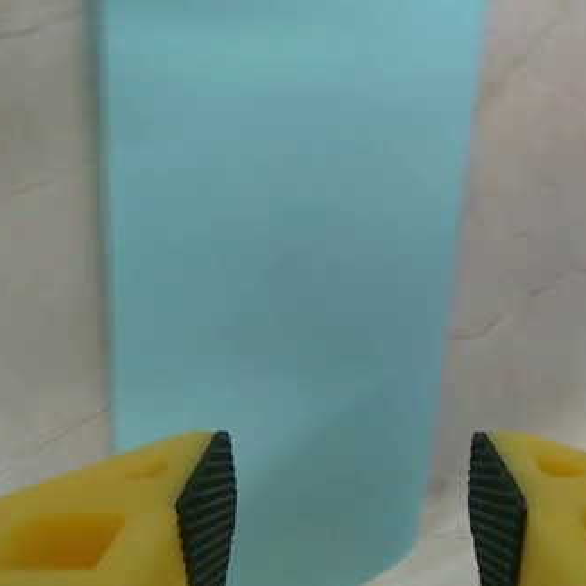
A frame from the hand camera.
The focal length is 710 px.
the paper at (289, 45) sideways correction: 13 millimetres left.
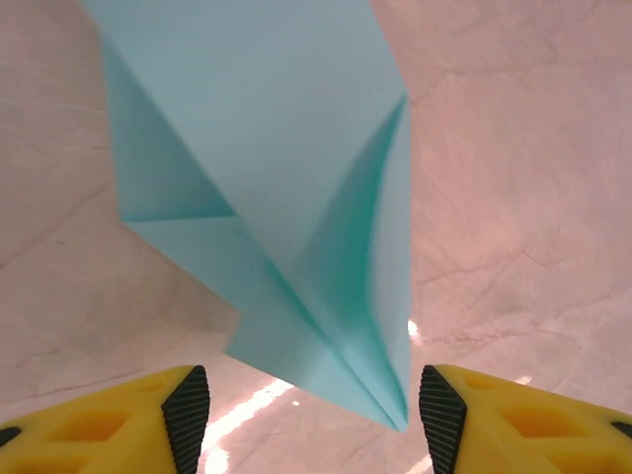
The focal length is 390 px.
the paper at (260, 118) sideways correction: 17 millimetres left.
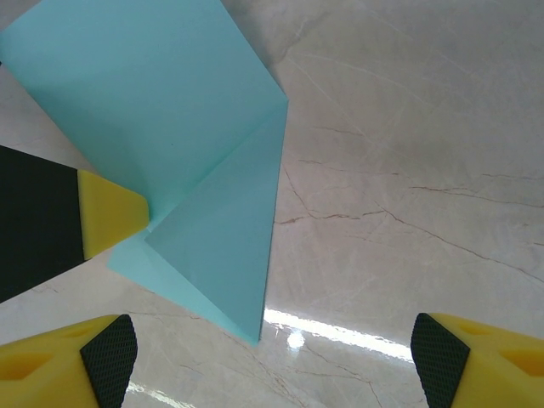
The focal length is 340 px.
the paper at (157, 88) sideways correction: 59 millimetres left.
